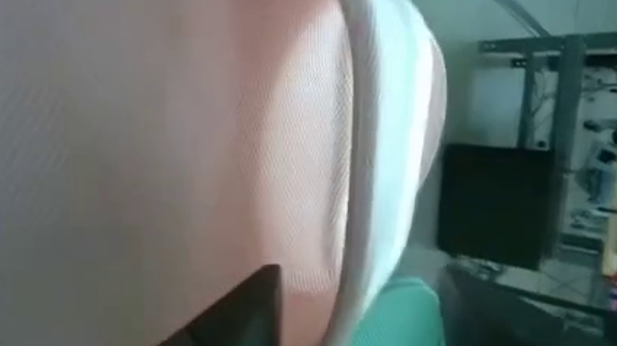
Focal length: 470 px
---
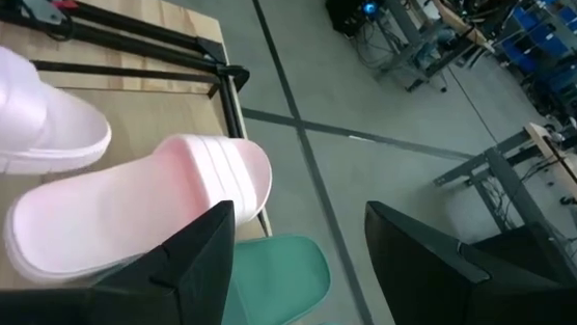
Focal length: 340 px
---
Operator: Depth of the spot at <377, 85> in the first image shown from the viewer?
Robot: approximately 0.08 m
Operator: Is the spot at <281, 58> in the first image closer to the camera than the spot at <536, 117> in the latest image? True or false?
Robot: true
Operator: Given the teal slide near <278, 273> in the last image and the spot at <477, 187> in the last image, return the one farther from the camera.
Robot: the spot at <477, 187> in the last image
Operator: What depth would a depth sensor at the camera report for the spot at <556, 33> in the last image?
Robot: approximately 5.45 m
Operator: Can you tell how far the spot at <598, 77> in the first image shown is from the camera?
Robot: approximately 2.62 m
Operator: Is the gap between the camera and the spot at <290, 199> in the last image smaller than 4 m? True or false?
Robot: true
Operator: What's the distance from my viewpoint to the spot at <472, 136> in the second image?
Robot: approximately 4.08 m
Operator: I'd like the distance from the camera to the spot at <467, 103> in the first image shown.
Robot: approximately 2.64 m
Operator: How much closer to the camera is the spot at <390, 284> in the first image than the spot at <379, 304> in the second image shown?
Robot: 1.64 m
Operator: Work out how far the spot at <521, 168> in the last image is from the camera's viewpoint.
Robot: approximately 2.70 m
